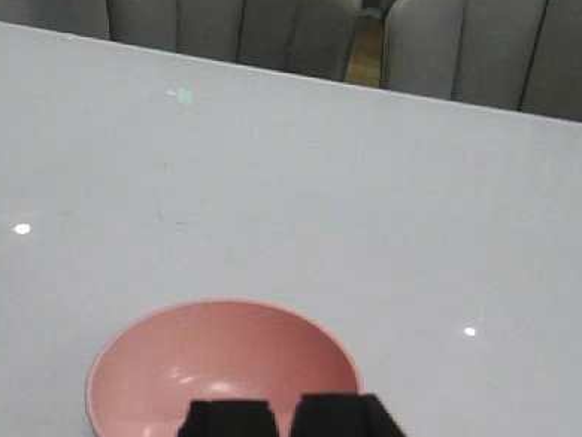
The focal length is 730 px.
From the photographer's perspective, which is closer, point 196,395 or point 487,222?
point 196,395

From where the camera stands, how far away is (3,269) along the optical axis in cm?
51.8

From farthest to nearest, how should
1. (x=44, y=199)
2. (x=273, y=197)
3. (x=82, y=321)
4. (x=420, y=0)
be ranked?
(x=420, y=0), (x=273, y=197), (x=44, y=199), (x=82, y=321)

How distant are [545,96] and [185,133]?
0.72m

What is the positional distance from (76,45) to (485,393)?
2.404 feet

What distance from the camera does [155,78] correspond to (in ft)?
2.92

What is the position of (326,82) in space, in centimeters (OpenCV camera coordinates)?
(4.3, -16.8, 92.3)

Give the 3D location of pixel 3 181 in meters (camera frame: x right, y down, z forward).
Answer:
(-0.248, -0.032, 0.630)

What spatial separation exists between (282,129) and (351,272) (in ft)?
0.89

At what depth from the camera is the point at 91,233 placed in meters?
0.57

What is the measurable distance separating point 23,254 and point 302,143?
1.058 ft

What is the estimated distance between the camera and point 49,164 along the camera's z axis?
667 mm

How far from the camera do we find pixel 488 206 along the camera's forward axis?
2.208 ft

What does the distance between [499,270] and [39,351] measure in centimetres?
34.6

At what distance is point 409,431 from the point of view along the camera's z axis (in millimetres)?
419

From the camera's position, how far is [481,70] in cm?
125.6

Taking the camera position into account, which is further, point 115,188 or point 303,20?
point 303,20

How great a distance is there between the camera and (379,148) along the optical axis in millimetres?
765

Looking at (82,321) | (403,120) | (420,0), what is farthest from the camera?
(420,0)

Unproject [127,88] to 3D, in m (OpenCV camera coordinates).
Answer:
(-0.189, -0.150, 0.852)

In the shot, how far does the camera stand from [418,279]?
557 millimetres

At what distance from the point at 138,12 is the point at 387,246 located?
0.93 m

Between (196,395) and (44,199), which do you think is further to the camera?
(44,199)
